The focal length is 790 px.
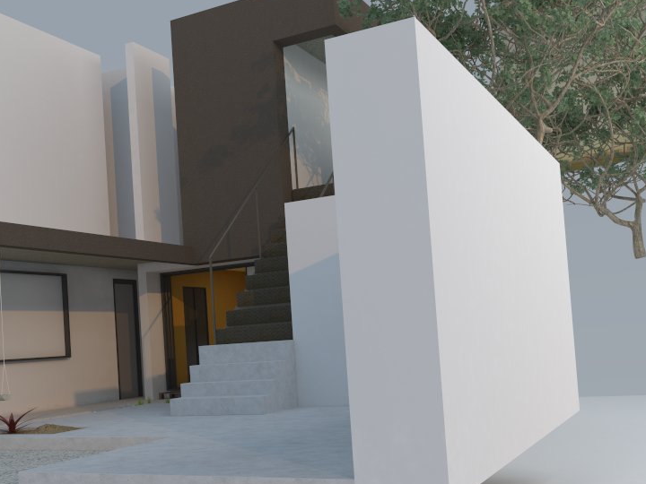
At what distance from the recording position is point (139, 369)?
13.5 meters

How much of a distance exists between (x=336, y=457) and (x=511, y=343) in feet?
4.61

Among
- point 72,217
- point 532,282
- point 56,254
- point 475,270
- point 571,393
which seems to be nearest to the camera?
point 475,270

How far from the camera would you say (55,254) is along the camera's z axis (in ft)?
35.7

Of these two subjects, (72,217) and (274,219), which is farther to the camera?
(72,217)

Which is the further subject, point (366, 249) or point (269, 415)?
point (269, 415)

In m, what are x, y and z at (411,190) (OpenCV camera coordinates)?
(0.43, -0.25, 3.89)

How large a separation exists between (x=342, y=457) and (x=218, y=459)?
0.82 metres

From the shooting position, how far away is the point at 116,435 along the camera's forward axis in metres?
6.73

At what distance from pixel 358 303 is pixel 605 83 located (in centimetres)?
1213

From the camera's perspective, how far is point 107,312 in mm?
12862

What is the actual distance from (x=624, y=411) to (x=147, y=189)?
27.8 ft

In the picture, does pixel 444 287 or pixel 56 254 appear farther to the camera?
pixel 56 254

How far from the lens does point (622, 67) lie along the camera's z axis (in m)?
15.0

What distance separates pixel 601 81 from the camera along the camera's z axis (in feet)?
43.7

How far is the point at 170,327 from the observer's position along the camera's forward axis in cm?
1292

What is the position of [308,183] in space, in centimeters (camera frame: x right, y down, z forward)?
(-22, -88, 1207)

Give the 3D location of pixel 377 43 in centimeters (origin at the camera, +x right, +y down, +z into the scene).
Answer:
(27, -98, 404)

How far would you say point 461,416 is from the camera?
398 cm

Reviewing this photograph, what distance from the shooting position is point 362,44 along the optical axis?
4.07 m

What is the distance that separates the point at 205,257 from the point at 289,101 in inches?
103

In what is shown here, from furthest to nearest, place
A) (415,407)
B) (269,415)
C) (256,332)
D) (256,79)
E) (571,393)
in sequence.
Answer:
(256,79)
(256,332)
(269,415)
(571,393)
(415,407)

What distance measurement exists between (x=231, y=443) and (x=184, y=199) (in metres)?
6.84
